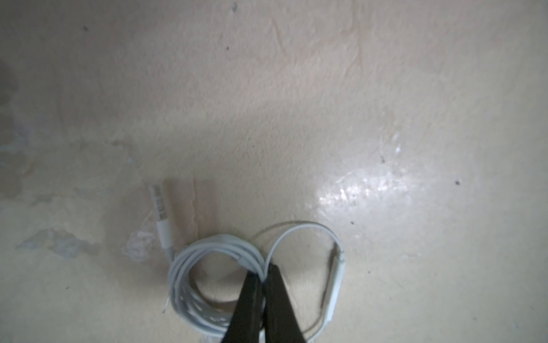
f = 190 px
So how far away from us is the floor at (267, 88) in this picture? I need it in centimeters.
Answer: Around 7.2 centimeters.
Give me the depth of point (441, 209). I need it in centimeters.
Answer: It's about 8.5 centimeters away.
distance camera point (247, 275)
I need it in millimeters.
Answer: 91 millimeters.
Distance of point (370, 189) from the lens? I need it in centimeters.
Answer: Around 8.2 centimeters.
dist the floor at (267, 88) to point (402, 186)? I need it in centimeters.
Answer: approx 6.8 centimeters
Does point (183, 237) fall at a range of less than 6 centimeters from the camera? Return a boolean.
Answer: False
